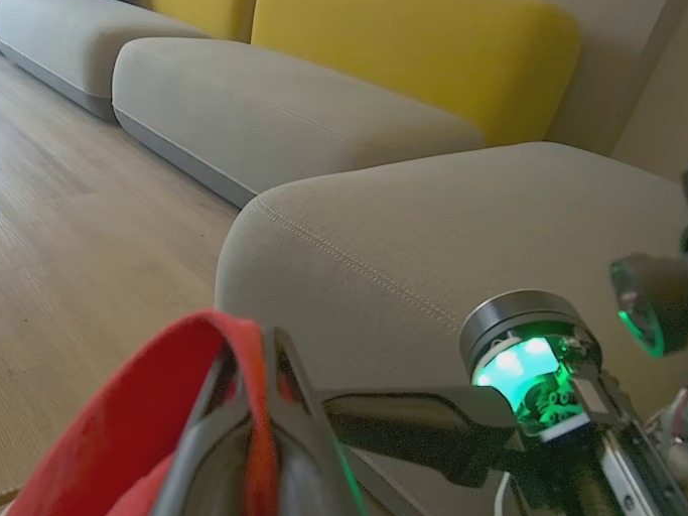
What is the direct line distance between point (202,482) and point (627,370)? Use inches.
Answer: 21 in.
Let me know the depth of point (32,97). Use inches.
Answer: 74 in.
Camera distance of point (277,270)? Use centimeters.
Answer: 65 cm.
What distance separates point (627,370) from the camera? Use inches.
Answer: 20 in.
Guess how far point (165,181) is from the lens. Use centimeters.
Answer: 146 cm.
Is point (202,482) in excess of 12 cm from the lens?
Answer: No.
